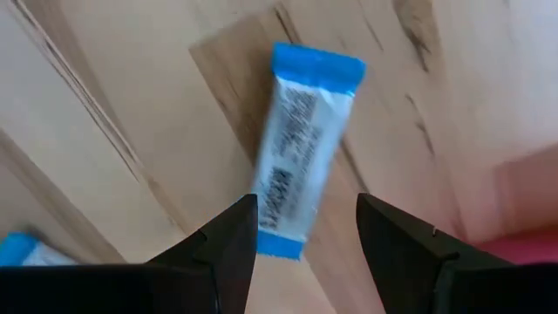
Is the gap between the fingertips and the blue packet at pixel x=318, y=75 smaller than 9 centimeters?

Yes.

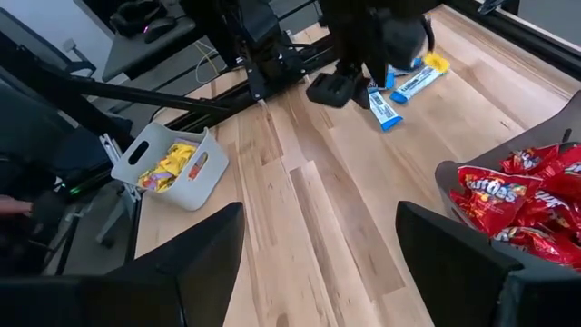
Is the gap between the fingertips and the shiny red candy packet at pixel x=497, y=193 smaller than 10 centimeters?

No.

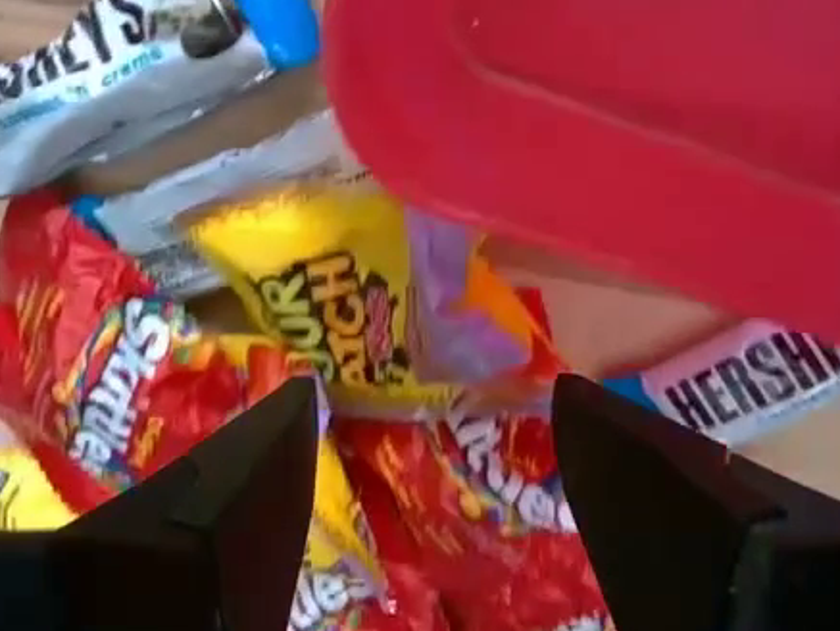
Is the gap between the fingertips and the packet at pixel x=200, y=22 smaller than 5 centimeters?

No.

